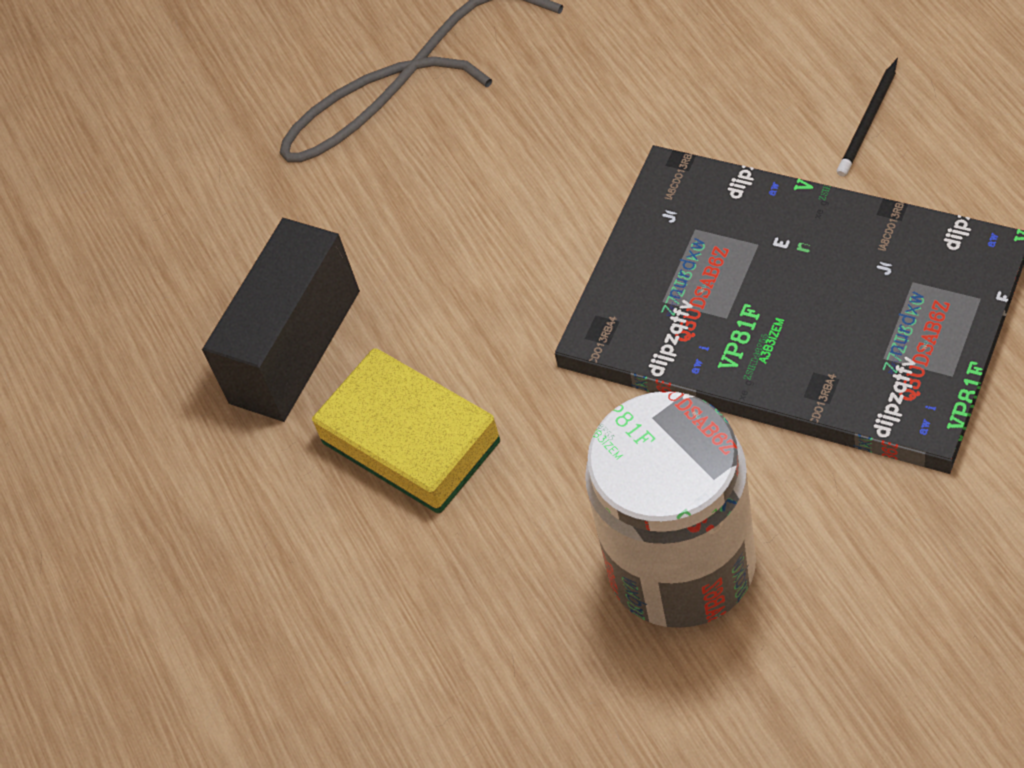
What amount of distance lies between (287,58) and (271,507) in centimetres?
36.2

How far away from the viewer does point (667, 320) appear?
1242 millimetres

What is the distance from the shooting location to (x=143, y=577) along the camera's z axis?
1.219 metres

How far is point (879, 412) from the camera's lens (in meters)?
1.185

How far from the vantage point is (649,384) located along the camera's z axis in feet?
4.027

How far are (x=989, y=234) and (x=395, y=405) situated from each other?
1.230ft

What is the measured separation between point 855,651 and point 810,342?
19.6 cm

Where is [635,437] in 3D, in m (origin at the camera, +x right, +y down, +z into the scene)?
(0.065, 0.028, 1.073)

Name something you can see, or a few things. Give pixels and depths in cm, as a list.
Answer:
- pen (867, 120): 131.4 cm

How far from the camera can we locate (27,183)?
1.404 m

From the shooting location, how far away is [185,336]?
1.312 meters

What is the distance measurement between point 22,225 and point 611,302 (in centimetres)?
41.7

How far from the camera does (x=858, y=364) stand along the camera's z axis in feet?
3.953

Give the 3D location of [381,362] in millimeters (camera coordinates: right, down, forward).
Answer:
(-79, -13, 1242)

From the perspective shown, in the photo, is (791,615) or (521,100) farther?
(521,100)

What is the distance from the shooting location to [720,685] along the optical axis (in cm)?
112.5

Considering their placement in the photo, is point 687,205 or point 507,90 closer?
point 687,205
